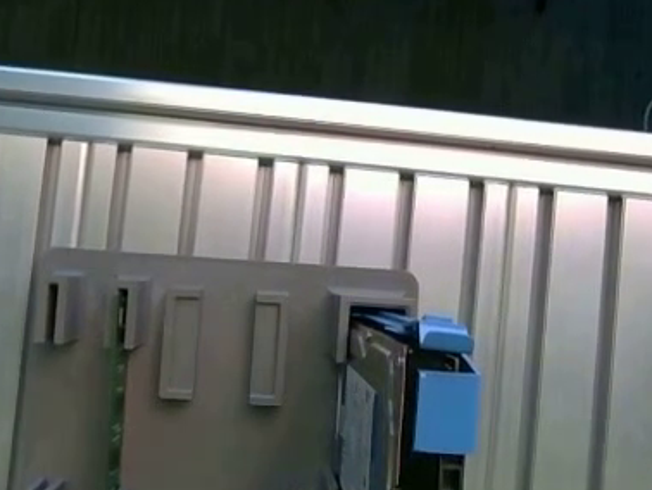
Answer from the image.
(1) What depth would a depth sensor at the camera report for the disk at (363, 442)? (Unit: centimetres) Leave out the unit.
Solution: 27.8
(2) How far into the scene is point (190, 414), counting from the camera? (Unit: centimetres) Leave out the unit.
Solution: 36.2
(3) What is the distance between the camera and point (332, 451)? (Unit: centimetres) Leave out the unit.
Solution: 36.8
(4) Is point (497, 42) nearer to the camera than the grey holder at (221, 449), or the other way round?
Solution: grey holder at (221, 449)
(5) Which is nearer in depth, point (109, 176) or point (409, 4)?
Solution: point (109, 176)
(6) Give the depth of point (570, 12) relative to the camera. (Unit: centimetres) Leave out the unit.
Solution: 127.0
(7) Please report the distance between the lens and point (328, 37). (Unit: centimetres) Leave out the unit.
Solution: 122.1
